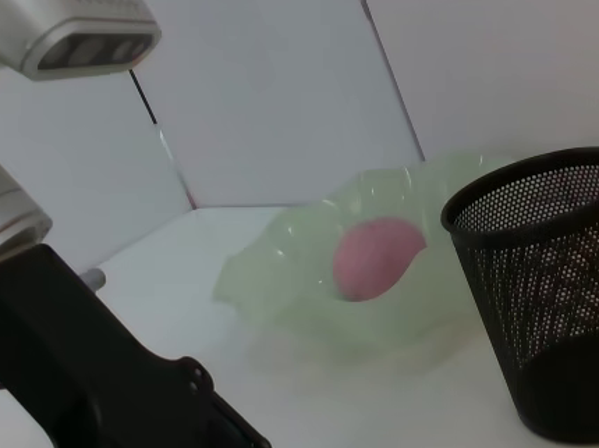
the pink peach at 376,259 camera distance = 54.2 centimetres.
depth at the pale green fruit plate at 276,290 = 58.0 centimetres.
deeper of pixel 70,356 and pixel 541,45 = Pixel 541,45.
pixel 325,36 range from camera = 69.4 centimetres.
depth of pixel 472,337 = 48.0 centimetres.
